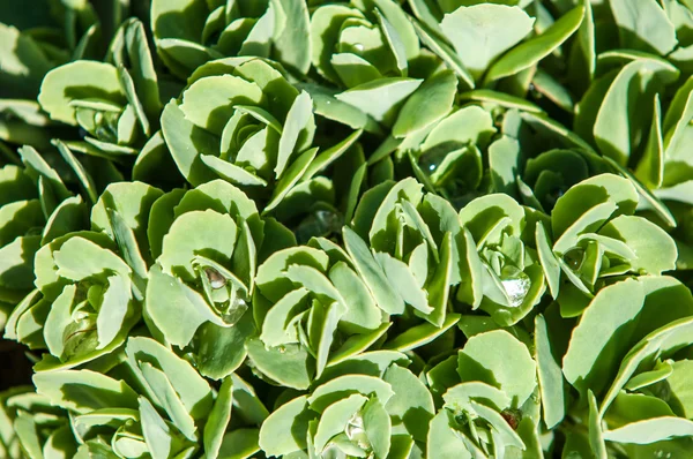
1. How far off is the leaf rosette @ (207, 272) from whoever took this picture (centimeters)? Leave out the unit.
35.6
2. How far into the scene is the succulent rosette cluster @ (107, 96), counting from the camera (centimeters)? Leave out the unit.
39.8
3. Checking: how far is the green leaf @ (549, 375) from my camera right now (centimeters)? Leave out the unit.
34.6
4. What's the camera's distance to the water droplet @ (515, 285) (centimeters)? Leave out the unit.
35.2
